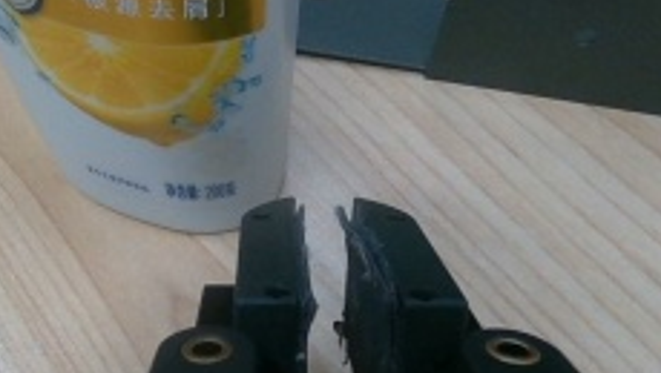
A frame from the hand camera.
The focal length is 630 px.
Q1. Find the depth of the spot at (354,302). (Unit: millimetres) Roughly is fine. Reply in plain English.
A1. 92 mm.

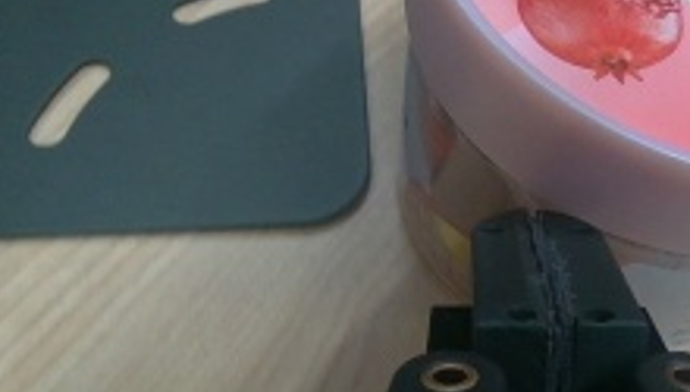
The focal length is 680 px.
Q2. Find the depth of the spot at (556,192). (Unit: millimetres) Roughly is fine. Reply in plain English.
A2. 87 mm.

